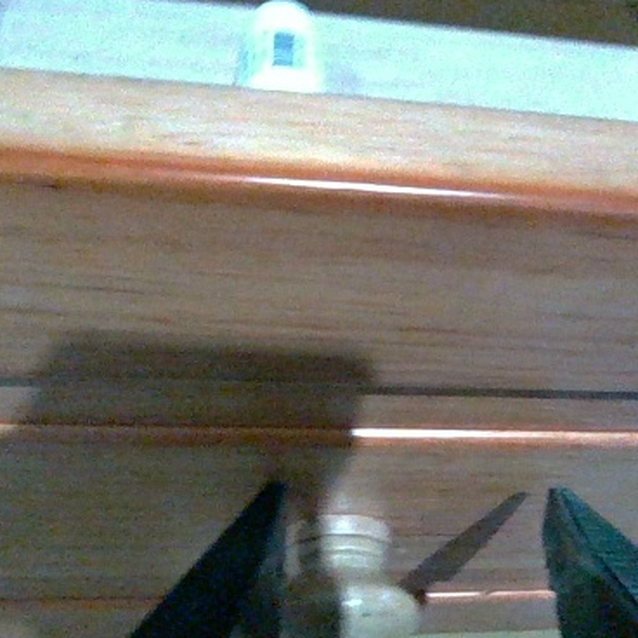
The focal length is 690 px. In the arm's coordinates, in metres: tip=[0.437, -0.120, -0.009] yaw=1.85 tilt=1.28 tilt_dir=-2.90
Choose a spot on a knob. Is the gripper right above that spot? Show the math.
Knob: at (344, 586)
Spot straight below the gripper: (411, 512)
Offset right in the picture: about -0.008 m
Offset up in the picture: about -0.007 m
Picture right, in the arm's axes = (cos(yaw), sin(yaw)) = (cos(1.85), sin(1.85)) = (-0.276, 0.961)
Picture up, in the arm's axes = (-sin(yaw), cos(yaw)) = (-0.961, -0.276)
Move = offset right * picture right + offset up * picture up = -0.008 * (-0.276, 0.961) + (-0.007) * (-0.961, -0.276) = (0.009, -0.006) m
Target = tip + move = (0.437, -0.120) + (0.009, -0.006) = (0.446, -0.126) m
Distance to move = sqrt(0.009^2 + (-0.006)^2) = 0.011 m
Lined up (within 0.02 m)? 0.011 < 0.02, so yes
